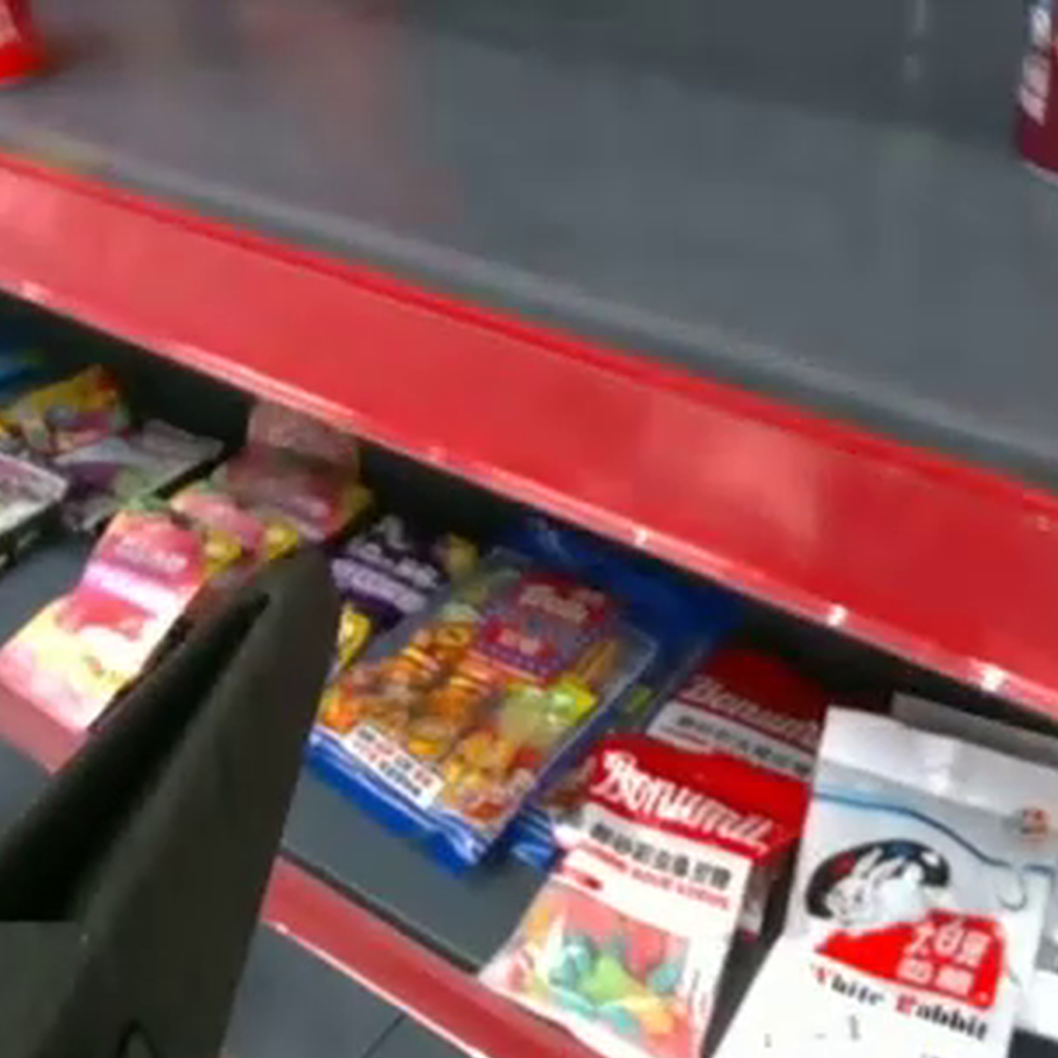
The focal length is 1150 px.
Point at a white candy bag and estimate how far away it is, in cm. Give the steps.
Position in the image: (871, 1035)
Edge pixels: (787, 908), (1028, 980)
Span in pixels = √((1028 − 787)² + (980 − 908)²) = 252 px
Physical span ≈ 11.8 cm
Depth = focal length × physical span / span in pixels = 1150 × 11.8 / 252 = 53.8 cm
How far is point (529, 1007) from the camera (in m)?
0.569
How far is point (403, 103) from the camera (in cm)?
35.9
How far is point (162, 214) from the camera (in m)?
0.298
